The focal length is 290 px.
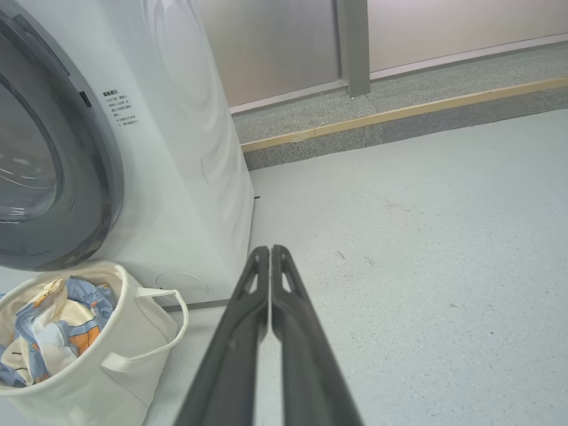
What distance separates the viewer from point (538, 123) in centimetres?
100.2

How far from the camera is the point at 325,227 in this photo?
809 millimetres

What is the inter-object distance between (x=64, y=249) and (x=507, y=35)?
1664 millimetres

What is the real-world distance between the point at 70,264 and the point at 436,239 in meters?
0.778

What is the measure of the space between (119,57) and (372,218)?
667 millimetres

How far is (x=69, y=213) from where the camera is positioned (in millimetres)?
458

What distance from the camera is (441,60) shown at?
4.063 ft

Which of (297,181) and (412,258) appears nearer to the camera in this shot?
(412,258)

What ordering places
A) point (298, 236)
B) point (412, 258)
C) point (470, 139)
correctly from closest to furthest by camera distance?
point (412, 258) → point (298, 236) → point (470, 139)

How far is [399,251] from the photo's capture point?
0.694 metres

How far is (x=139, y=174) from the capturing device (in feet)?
1.450

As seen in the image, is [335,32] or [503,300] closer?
[503,300]

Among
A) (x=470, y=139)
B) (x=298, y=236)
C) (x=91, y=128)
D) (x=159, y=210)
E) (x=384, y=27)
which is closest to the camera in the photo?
(x=91, y=128)

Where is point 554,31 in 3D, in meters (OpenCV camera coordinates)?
(1.095, -0.735, 1.163)

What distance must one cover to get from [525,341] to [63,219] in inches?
31.29

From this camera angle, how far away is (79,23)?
32.1 cm

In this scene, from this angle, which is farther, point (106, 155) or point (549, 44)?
point (549, 44)

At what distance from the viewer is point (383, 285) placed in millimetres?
627

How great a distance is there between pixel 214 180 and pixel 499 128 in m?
1.021

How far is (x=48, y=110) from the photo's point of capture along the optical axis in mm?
345

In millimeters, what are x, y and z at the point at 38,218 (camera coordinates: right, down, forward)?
(-435, 10, 485)

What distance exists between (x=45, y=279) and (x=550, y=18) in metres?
1.882

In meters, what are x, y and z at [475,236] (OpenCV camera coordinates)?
(0.438, 0.054, 0.683)
